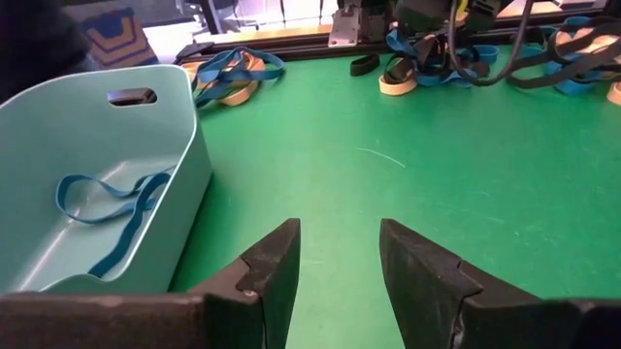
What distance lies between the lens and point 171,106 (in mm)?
344

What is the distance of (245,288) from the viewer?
0.193 feet

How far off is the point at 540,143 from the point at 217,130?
39.2 cm

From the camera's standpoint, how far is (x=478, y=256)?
256mm

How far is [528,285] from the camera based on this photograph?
0.23 m

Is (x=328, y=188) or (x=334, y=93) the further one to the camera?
(x=334, y=93)

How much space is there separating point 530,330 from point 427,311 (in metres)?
0.03

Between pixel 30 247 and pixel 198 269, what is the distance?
17.3 centimetres

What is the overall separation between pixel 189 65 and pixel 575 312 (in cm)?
60.1

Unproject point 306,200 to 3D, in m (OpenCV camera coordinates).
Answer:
(-0.007, 0.023, 0.324)

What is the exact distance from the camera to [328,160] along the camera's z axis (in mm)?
362

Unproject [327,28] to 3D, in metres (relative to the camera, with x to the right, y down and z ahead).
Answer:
(0.028, -0.292, 0.613)

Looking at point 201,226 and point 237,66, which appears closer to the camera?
point 201,226

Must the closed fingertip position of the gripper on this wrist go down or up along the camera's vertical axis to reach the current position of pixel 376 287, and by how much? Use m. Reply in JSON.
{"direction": "down", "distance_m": 0.068}

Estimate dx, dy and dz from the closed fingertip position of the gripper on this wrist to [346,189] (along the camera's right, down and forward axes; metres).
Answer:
(0.025, -0.006, 0.218)

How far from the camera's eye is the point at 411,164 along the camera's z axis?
0.34m

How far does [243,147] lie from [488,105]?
12.47 inches

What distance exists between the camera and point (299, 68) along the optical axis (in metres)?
0.53

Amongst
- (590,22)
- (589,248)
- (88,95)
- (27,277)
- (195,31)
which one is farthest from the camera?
(195,31)

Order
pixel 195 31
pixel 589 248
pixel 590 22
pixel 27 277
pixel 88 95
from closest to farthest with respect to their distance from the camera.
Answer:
pixel 589 248 < pixel 27 277 < pixel 88 95 < pixel 590 22 < pixel 195 31

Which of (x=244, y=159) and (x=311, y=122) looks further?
(x=311, y=122)

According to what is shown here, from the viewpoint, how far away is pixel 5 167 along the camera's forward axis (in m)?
0.29

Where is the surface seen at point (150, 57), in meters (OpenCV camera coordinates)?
(-1.414, -1.044, 2.716)

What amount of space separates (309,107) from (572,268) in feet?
1.11

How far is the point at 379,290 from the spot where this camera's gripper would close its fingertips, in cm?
16.0

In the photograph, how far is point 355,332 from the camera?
0.23 m

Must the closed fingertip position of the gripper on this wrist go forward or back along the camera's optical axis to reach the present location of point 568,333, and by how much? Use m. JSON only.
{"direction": "back", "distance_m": 0.072}
